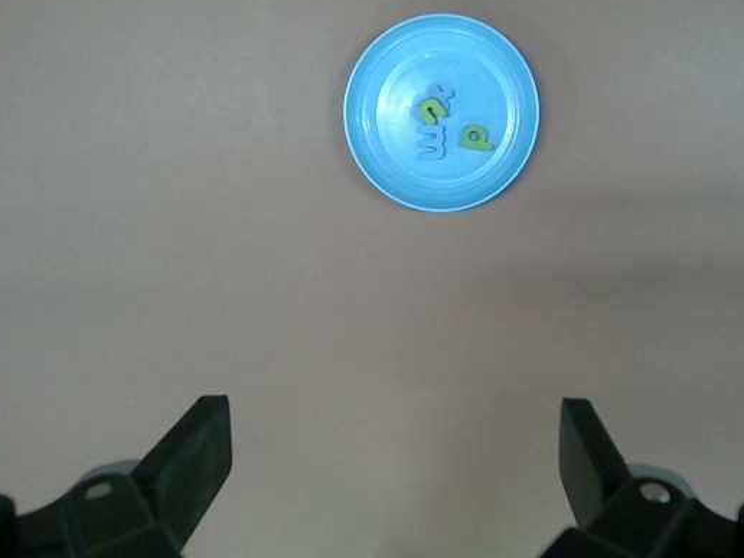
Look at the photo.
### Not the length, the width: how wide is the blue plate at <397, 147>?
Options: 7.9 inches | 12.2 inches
7.9 inches

